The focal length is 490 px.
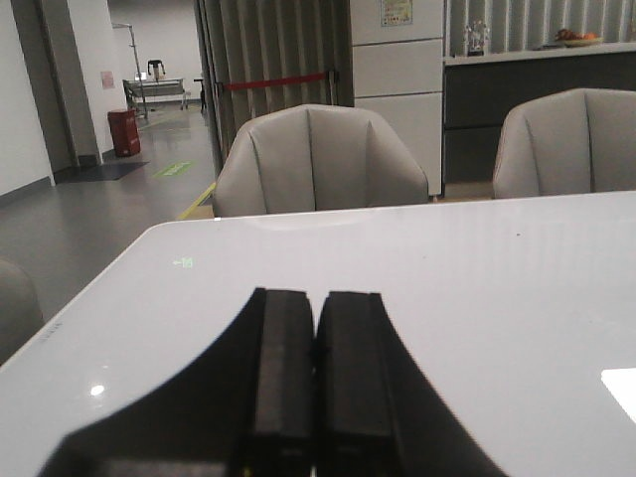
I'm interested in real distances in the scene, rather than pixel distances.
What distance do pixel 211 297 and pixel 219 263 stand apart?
113 mm

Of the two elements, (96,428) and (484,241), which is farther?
(484,241)

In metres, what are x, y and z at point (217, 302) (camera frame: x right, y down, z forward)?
(-0.126, 0.106, 0.603)

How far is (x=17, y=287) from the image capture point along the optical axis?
2.326 feet

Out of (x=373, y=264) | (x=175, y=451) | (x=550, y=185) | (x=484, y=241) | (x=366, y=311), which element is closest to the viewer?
(x=175, y=451)

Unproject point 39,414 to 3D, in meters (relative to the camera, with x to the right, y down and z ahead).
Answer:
(-0.242, 0.172, 0.426)

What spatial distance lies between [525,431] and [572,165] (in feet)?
2.85

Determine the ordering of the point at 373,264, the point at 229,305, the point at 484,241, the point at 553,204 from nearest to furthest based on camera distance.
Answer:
the point at 229,305, the point at 373,264, the point at 484,241, the point at 553,204

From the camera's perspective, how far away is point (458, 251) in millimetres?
696

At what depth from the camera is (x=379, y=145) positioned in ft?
3.80

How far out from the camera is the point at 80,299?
644 mm

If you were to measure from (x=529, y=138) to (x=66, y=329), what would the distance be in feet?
3.11

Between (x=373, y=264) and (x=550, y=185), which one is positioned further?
(x=550, y=185)

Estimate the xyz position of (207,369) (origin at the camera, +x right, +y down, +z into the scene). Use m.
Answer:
(-0.018, 0.025, 0.081)

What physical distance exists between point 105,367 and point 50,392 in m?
0.05

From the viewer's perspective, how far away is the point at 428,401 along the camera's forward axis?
0.08 m

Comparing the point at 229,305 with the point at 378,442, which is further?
the point at 229,305

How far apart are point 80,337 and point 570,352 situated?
506 mm

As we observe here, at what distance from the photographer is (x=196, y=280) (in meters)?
0.67

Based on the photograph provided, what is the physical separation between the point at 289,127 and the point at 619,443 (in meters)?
0.97

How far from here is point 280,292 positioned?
111mm

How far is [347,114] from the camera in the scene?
3.956ft

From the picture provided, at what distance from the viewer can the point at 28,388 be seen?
1.529 feet
